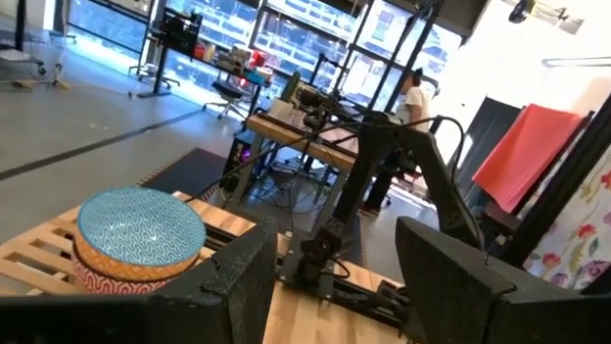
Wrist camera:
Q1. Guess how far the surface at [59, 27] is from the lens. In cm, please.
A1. Around 442cm.

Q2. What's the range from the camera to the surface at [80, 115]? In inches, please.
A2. The camera is 120in from the surface at [80, 115].

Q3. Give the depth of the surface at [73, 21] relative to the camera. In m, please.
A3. I'd estimate 4.54m.

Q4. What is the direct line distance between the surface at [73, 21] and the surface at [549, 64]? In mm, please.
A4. Straight line: 6392mm.

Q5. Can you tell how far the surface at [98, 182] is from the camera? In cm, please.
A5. About 219cm from the camera.

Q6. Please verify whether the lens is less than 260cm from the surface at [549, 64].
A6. no

